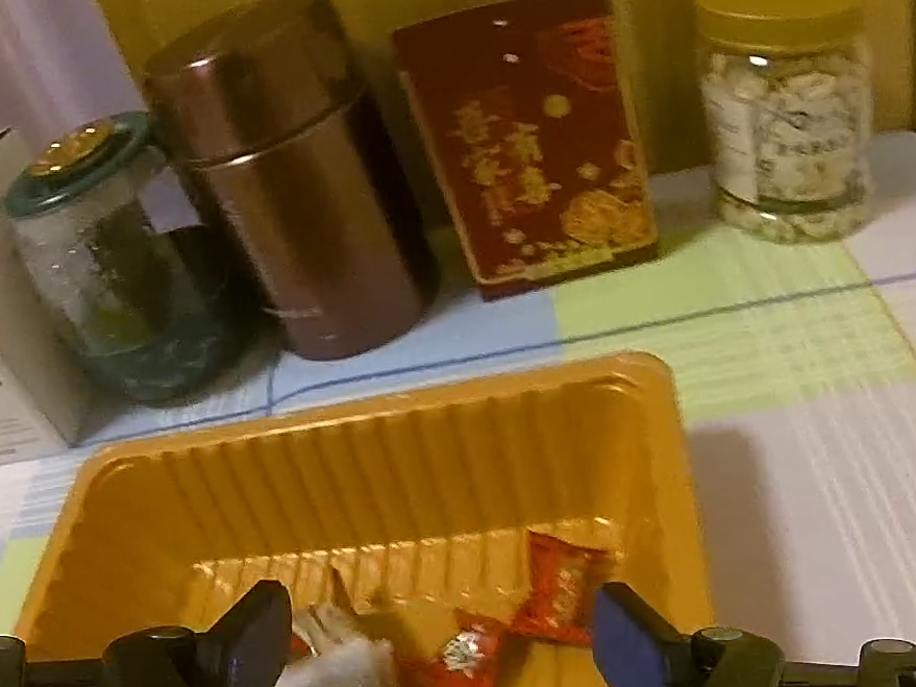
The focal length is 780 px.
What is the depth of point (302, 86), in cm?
35.3
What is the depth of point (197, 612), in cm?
34.7
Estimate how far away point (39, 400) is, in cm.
43.8
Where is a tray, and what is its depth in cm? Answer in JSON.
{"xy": [417, 496], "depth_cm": 32.7}
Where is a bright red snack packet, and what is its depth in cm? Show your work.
Location: (567, 571)
Edges: (550, 640), (570, 543)
Apparent size = √((570 - 550)² + (640 - 543)²) = 99 px
Actual size ≈ 3.8 cm
Depth = focal length · actual size / apparent size = 780 · 3.8 / 99 = 29.9 cm
